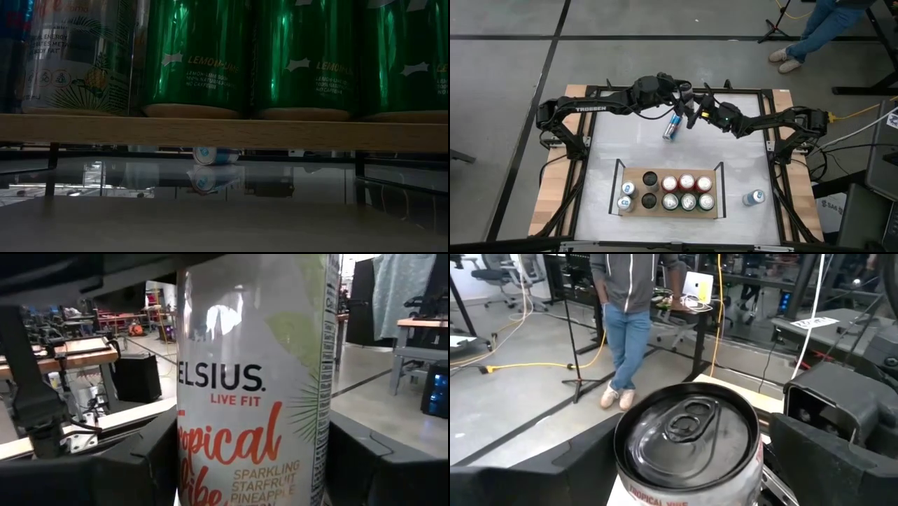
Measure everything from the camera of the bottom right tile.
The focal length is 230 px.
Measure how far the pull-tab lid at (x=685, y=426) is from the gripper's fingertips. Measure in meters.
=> approx. 0.014 m
